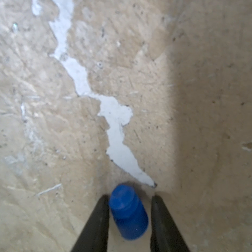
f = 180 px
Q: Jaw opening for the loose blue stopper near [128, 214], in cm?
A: 1.5 centimeters
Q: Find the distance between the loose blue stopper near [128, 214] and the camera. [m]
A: 0.083 meters
